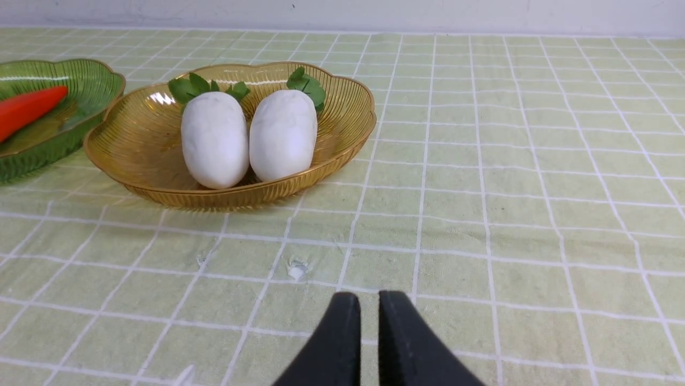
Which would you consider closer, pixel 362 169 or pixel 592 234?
pixel 592 234

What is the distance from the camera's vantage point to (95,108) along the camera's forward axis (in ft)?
1.681

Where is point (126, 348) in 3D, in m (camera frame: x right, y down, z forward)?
(-0.130, 0.084, 0.280)

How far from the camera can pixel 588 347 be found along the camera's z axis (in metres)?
0.270

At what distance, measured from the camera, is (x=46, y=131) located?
1.646ft

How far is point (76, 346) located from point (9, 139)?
1.022ft

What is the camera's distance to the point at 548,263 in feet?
1.058

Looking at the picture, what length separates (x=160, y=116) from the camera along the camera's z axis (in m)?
0.480

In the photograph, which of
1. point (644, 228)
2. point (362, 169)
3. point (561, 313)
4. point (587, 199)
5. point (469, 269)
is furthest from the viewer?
point (362, 169)

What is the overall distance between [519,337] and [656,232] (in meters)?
0.147

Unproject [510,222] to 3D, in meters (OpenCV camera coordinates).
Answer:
(0.116, 0.015, 0.358)

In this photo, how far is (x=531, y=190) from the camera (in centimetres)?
38.9

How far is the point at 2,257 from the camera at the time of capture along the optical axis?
1.138ft

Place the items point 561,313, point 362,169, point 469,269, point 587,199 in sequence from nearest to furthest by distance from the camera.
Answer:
point 561,313
point 469,269
point 587,199
point 362,169

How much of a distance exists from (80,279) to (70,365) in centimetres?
7.2

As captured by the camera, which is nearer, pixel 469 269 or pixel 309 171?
pixel 469 269

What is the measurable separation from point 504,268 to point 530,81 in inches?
12.58

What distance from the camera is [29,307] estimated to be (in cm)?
30.8

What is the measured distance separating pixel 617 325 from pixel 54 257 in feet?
1.213

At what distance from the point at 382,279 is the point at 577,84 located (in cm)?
37.6

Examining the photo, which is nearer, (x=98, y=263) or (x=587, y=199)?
(x=98, y=263)

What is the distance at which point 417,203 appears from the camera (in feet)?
1.249

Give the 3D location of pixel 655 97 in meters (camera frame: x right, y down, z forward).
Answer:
(0.320, -0.110, 0.516)
